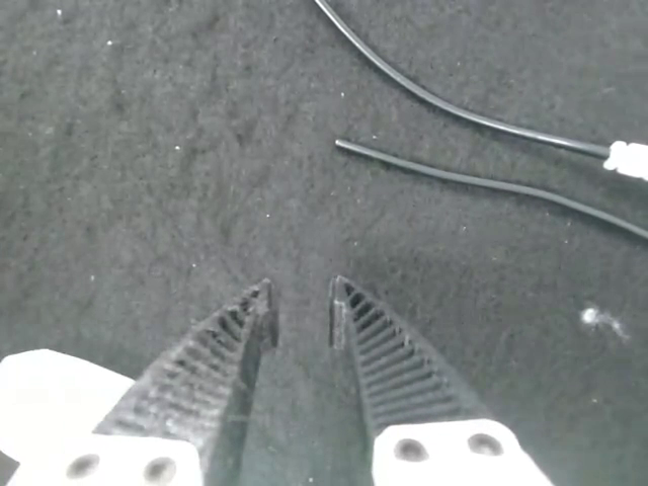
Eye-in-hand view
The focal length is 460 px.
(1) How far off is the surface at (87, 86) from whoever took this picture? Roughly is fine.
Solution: The camera is 164 millimetres from the surface at (87, 86).
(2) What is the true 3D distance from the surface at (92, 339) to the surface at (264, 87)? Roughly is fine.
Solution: My estimate is 106 millimetres.
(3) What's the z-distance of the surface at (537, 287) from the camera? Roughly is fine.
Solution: The camera is 144 millimetres from the surface at (537, 287).
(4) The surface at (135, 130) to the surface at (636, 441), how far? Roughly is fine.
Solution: I'd say 191 millimetres.
